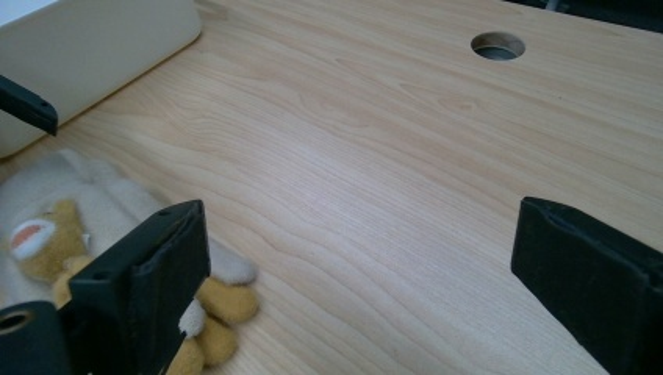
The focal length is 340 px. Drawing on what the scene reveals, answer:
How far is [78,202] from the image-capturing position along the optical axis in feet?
0.695

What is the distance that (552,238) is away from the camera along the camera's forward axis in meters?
0.078

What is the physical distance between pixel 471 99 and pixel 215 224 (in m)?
0.234

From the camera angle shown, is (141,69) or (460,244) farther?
(141,69)

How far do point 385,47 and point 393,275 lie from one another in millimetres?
244

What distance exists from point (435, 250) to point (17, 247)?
235 mm

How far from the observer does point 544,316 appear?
0.613 ft

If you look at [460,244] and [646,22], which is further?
[646,22]

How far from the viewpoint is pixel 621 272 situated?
62mm

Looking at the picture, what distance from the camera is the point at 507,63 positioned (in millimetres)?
315

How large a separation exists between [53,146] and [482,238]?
0.370 meters

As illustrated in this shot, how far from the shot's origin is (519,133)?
0.266 metres

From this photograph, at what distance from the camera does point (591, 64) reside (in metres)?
0.302

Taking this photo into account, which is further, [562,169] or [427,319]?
[562,169]

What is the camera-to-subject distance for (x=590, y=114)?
0.885 feet

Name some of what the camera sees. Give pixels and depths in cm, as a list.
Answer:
- glove [47, 235]: 18.4 cm

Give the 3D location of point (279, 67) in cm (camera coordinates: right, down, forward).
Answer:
(-5.3, -12.2, 34.7)

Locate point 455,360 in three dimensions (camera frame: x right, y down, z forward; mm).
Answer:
(66, 91, 178)
